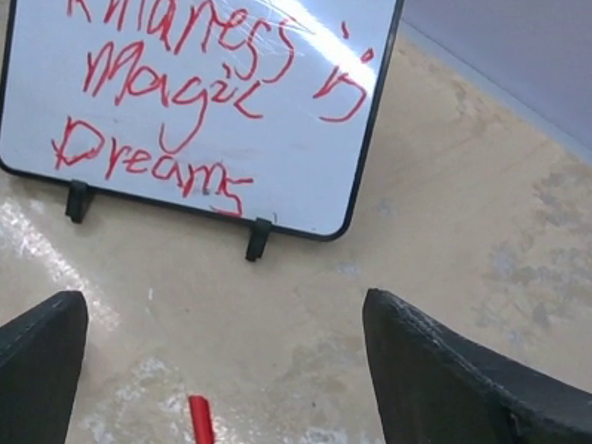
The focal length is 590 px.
forward gap from the fingertips along the gripper's axis to the marker seen at column 199, row 409: 91 millimetres
the marker seen at column 199, row 409 lateral offset from the fingertips: left: 21 millimetres
the whiteboard seen at column 196, row 72 offset left or right of the jaws: left: 25 millimetres
